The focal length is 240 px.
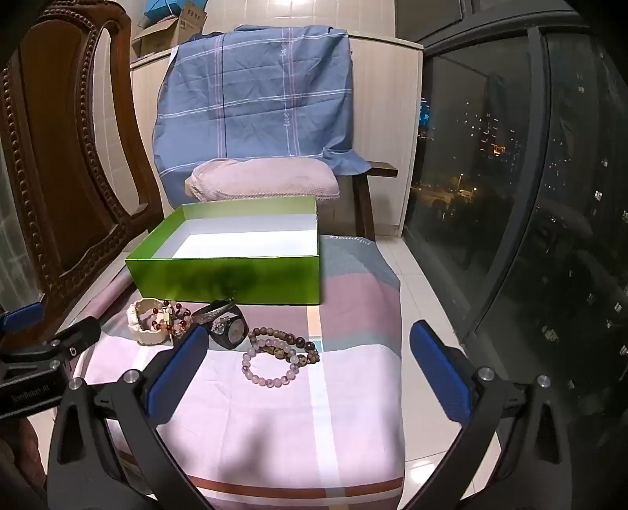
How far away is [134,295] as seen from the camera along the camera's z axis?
302 mm

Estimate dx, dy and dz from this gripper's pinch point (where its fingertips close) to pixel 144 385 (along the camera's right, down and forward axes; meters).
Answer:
(-0.058, 0.008, -0.069)

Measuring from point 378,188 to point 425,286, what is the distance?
55.6cm

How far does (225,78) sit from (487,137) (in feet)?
3.63

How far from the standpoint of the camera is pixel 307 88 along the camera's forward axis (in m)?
0.90

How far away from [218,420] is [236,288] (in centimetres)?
16.1

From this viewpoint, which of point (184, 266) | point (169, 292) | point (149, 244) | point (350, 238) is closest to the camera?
point (184, 266)

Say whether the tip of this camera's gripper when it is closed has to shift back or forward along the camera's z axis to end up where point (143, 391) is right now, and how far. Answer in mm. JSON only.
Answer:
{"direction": "back", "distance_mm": 72}

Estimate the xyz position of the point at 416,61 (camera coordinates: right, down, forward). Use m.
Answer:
(0.524, -0.957, 0.815)

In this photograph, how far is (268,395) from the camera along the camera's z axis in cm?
19.7

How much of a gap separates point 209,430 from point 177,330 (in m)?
0.12

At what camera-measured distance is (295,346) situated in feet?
0.81

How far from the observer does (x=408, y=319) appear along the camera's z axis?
827mm

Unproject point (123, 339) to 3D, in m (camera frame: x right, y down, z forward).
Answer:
(-0.245, 0.111, 0.232)

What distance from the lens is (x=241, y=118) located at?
946 mm

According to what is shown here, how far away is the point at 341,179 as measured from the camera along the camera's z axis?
118.3 centimetres

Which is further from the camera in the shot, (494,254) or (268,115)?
(268,115)

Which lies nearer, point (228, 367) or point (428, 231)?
point (228, 367)

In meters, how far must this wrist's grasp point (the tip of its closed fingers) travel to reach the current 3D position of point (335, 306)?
0.17

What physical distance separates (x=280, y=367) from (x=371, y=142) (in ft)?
3.67

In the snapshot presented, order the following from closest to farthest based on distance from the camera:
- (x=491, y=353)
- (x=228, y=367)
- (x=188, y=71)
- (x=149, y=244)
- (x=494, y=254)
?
(x=228, y=367) < (x=149, y=244) < (x=491, y=353) < (x=494, y=254) < (x=188, y=71)

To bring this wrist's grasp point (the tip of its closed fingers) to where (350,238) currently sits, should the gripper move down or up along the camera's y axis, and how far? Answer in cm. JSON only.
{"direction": "up", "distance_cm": 6.8}

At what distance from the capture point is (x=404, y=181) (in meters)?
1.18

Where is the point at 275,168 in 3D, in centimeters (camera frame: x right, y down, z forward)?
(-9.7, -24.1, 63.4)

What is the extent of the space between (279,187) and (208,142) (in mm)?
715

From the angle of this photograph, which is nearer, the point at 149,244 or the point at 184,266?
the point at 184,266

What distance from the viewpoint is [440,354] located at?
8.1 cm
